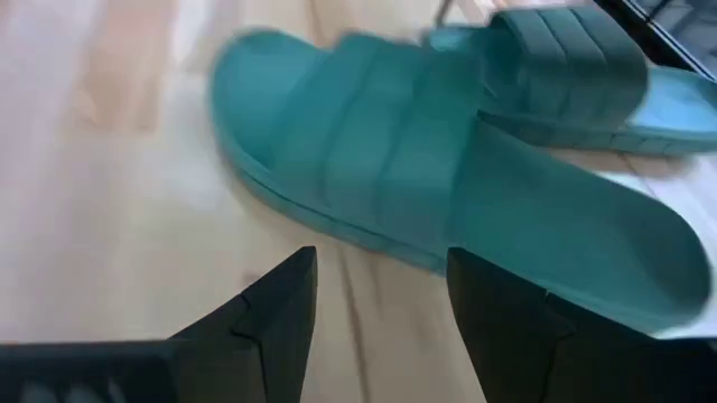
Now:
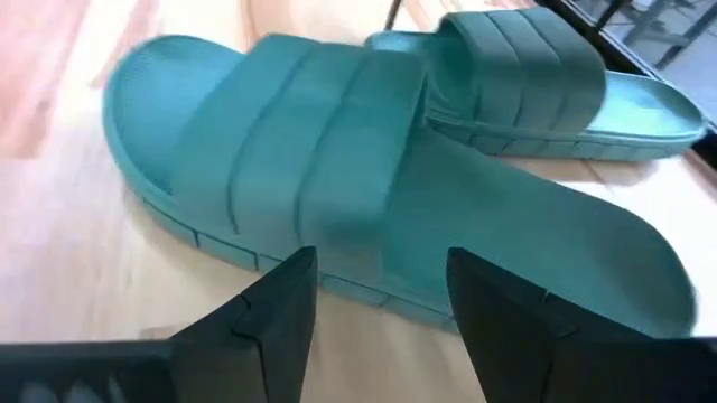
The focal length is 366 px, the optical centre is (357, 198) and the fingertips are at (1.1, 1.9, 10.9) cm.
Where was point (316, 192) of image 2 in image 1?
[394, 173]
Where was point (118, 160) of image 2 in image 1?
[221, 139]
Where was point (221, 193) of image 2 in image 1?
[315, 170]
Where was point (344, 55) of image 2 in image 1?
[411, 55]
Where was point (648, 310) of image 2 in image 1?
[668, 292]
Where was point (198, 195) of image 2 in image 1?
[297, 170]
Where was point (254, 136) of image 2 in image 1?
[341, 124]
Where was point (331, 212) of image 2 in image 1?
[405, 192]
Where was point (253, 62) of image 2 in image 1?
[335, 59]
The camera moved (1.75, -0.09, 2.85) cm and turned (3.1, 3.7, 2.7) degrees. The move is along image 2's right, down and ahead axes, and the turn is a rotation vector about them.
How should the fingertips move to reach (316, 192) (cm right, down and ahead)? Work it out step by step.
Match in image 1: (394, 173)
Lens distortion: small
With the camera's turn undone = (394, 173) rotated by (-3.1, -3.7, -2.7) degrees = (369, 192)
Disparity in x = 369 - 316 = 53 px
Pixels from centre = 369 - 357 = 12 px
Depth = (focal length × move right - pixels from centre × move ahead) / disparity = (366 × 1.75 - 12 × 2.85) / 53 = (640.5 - 34.2) / 53 = 606.3 / 53 = 11.4 cm
Right of the camera = (x - centre x) × depth / focal length = (316 - 357) × 11.4 / 366 = -1.3 cm
Down from the camera = (y - centre y) × depth / focal length = (192 - 198) × 11.4 / 366 = -0.2 cm
Offset = (right, down, depth) - fingertips = (-1.3, -0.2, 11.4) - (1.1, 1.9, 10.9) = (-2.4, -2.1, 0.5) cm
Between the fingers? maybe
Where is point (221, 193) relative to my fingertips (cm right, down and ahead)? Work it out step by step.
Match in image 1: (315, 170)
Lens distortion: small
With the camera's turn undone = (315, 170) rotated by (-3.1, -3.7, -2.7) degrees = (290, 192)
Disparity in x = 290 - 221 = 69 px
Pixels from centre = 290 - 357 = -67 px
Depth = (focal length × move right - pixels from centre × move ahead) / disparity = (366 × 1.75 - (-67) × 2.85) / 69 = (640.5 - (-190.95)) / 69 = 831.45 / 69 = 12.1 cm
Right of the camera = (x - centre x) × depth / focal length = (221 - 357) × 12.1 / 366 = -4.5 cm
Down from the camera = (y - centre y) × depth / focal length = (193 - 198) × 12.1 / 366 = -0.2 cm
Offset = (right, down, depth) - fingertips = (-4.5, -0.2, 12.1) - (1.1, 1.9, 10.9) = (-5.6, -2.1, 1.2) cm
Between the fingers? no
